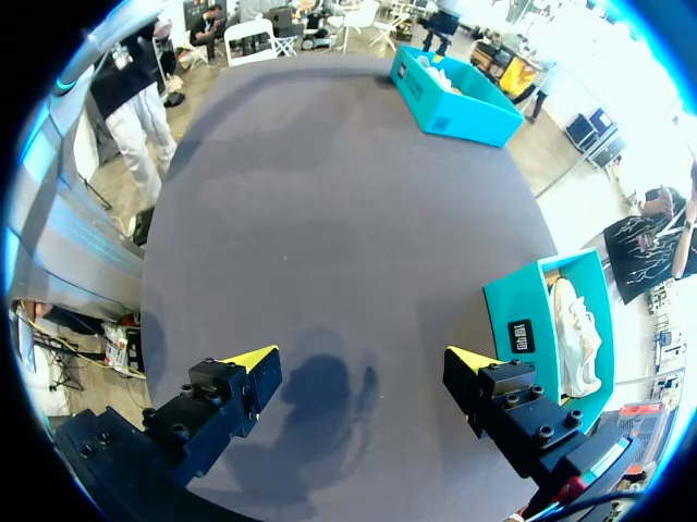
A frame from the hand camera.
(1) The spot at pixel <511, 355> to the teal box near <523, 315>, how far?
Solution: 7.7 cm or so.
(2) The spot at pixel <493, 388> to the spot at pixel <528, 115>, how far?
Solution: 461.7 cm or so.
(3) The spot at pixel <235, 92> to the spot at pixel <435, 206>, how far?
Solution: 68.9 cm or so.
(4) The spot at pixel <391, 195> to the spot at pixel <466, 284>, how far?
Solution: 21.7 cm or so.
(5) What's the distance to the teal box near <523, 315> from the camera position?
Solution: Its depth is about 29.2 cm.
